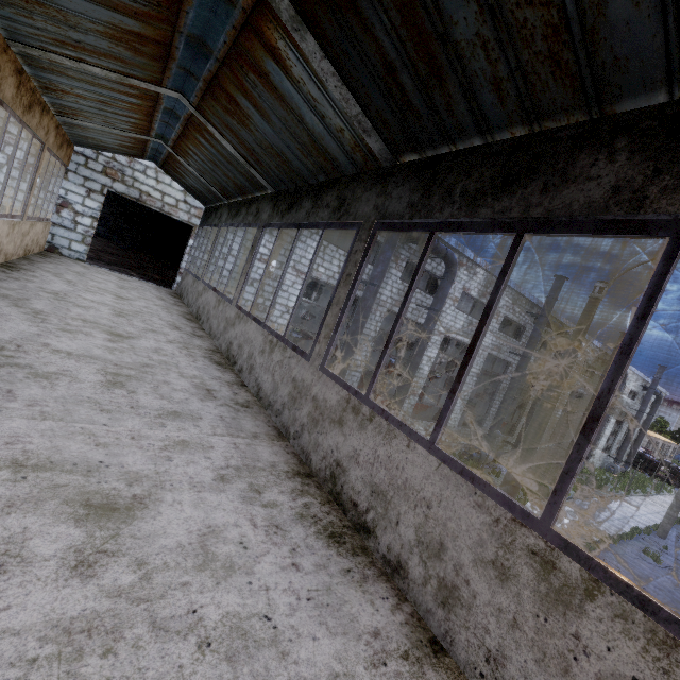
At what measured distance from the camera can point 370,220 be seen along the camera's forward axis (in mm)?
3307

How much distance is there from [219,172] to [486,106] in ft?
20.0

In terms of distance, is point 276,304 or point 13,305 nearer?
point 13,305

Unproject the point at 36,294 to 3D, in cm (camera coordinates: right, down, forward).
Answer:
(-453, -67, 507)

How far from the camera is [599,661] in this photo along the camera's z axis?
1.31 metres

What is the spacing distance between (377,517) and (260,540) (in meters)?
0.79

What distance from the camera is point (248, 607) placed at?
1577 mm

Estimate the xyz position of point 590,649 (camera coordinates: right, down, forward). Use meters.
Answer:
(0.98, 1.22, 1.33)

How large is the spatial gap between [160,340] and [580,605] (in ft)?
17.8

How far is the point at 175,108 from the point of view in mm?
5402

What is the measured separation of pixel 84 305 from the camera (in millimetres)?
5492

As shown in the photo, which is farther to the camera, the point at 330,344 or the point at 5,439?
the point at 330,344

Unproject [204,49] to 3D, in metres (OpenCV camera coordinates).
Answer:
(-1.41, -3.03, 3.54)

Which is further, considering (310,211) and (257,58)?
(310,211)

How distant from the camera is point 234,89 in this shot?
12.7 feet

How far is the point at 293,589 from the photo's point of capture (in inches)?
69.6

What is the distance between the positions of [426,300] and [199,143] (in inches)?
520

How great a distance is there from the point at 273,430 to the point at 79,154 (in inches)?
405

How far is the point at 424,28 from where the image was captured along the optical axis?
2.01 m

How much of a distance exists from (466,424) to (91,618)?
29013mm

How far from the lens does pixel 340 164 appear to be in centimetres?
384

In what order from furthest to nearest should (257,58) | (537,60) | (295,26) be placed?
(257,58) > (295,26) > (537,60)

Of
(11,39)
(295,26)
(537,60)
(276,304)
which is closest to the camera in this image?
(537,60)
